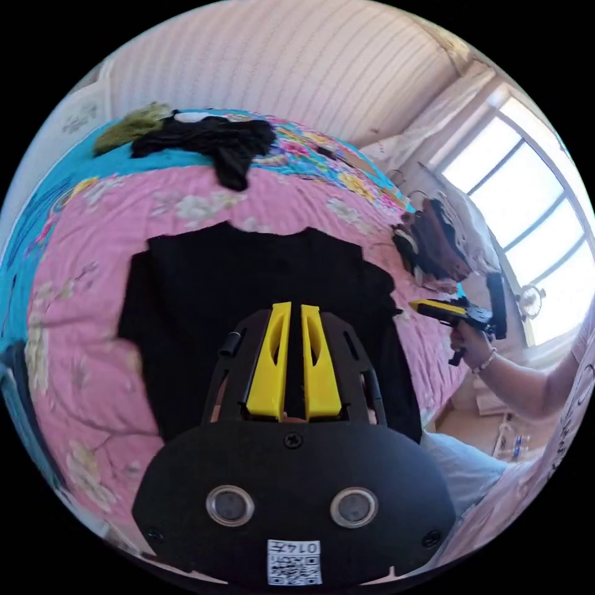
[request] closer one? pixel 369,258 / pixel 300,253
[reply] pixel 300,253
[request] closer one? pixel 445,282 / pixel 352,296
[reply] pixel 352,296
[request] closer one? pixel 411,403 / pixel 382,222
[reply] pixel 411,403
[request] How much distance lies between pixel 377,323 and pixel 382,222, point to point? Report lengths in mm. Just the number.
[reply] 555
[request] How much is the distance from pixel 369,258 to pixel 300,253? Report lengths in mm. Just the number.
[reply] 263
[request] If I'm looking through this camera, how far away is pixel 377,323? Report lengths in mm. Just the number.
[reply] 412
